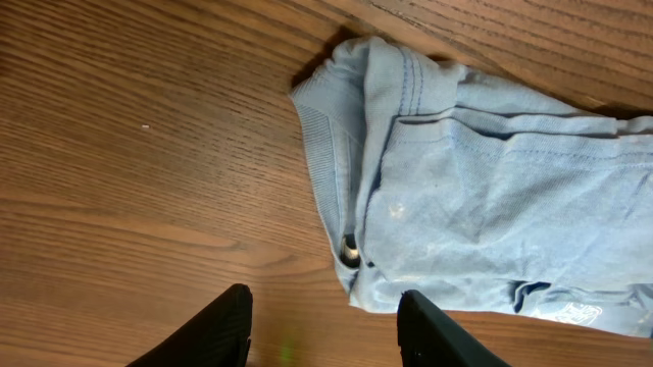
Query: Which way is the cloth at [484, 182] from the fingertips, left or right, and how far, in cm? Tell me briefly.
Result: Around 8.4 cm right.
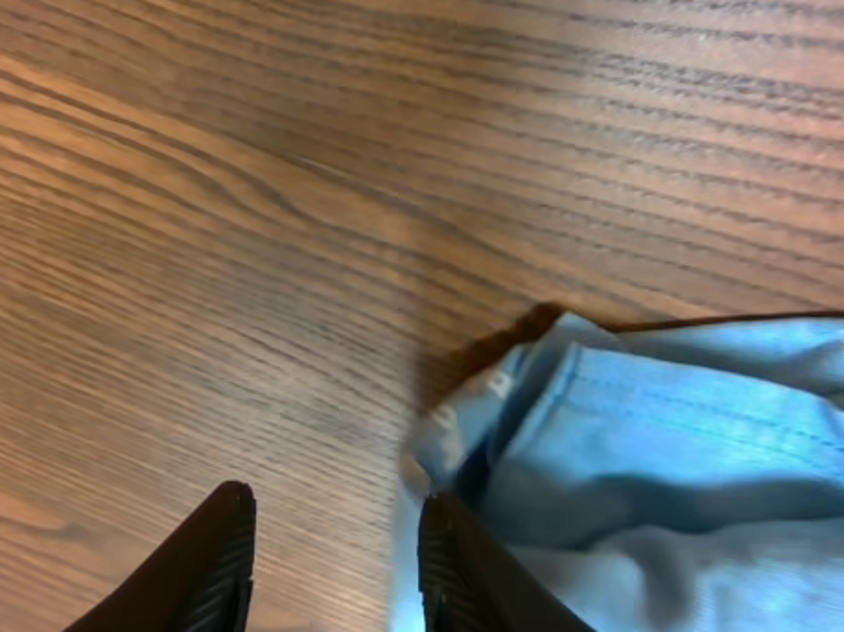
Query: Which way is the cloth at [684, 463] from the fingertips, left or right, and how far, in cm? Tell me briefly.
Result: Around 9.7 cm right.
